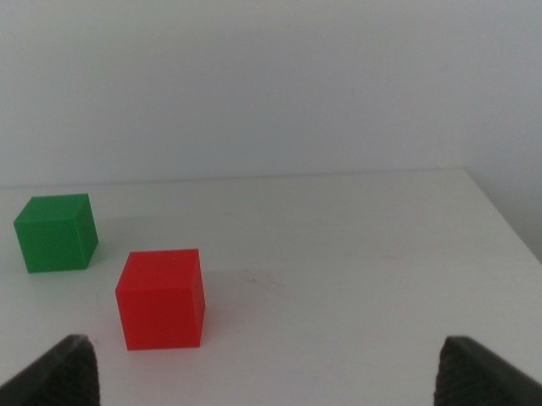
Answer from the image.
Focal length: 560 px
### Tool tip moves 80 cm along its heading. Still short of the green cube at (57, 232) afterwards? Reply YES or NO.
NO.

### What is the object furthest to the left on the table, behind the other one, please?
A green cube

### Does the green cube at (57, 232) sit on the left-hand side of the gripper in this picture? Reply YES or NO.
YES.

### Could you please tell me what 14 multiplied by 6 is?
14 multiplied by 6 is 84.

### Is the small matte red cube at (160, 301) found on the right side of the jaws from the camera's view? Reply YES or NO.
NO.

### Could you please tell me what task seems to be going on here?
Picking up or moving blocks

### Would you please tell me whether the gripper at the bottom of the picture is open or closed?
Open

